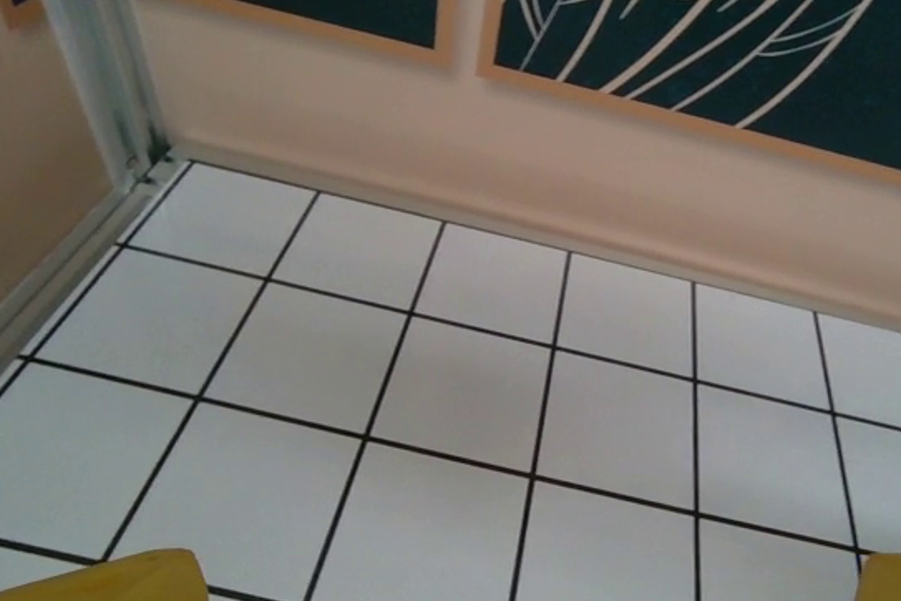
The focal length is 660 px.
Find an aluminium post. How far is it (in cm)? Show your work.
Location: (93, 43)
Endpoints: (68, 68), (139, 40)
Span in the image = sqrt((139 - 68)^2 + (68 - 40)^2) = 76 px
Real span ≈ 5.2 cm
Distance = focal length * real span / span in the image = 660 * 5.2 / 76 = 45.2 cm
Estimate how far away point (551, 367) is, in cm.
43.7
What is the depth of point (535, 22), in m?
0.425
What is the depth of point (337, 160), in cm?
53.0
